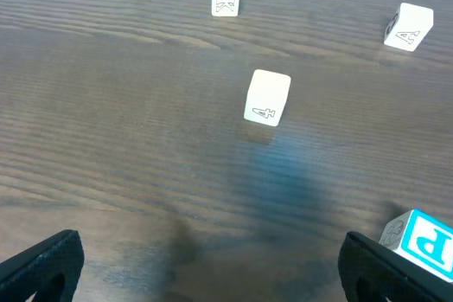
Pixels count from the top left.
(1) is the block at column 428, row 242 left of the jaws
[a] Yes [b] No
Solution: b
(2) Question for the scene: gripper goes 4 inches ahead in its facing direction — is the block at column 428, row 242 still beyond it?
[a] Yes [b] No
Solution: b
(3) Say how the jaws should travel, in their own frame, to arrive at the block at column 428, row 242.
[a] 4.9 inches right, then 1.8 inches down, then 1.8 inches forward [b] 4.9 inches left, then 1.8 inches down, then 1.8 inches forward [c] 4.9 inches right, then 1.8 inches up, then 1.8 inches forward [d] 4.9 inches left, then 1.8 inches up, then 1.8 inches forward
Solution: a
